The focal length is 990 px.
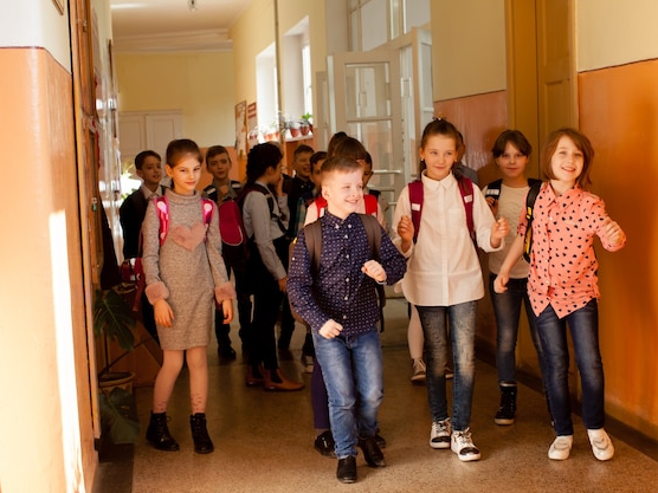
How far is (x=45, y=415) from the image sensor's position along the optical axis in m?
3.05

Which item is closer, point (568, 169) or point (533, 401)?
point (568, 169)

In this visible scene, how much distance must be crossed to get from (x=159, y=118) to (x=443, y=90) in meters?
16.1

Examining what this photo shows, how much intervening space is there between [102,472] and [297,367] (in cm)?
220

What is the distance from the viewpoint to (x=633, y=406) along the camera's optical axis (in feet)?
14.7

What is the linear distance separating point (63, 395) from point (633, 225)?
8.32 ft

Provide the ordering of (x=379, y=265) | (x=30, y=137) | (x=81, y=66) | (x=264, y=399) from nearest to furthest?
(x=30, y=137) < (x=379, y=265) < (x=81, y=66) < (x=264, y=399)

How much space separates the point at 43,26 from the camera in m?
3.02

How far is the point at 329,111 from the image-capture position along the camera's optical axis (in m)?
9.87

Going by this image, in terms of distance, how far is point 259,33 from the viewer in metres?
15.5

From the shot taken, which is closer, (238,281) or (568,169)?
(568,169)

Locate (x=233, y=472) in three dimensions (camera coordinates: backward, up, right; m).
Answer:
(-4.20, -0.96, -0.40)

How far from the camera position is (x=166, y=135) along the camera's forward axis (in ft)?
73.3

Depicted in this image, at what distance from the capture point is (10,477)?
2.99 m

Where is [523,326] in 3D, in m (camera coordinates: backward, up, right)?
(-5.74, -0.47, 1.13)

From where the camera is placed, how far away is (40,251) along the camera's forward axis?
2991 mm

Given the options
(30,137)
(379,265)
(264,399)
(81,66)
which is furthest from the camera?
(264,399)

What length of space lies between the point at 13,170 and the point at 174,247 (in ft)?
4.77

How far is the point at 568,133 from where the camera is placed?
3.98 m

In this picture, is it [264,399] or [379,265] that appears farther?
[264,399]

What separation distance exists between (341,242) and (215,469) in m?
1.17

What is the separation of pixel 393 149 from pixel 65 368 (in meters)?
5.86

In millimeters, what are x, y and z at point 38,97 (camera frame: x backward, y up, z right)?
(-2946, 443, -863)
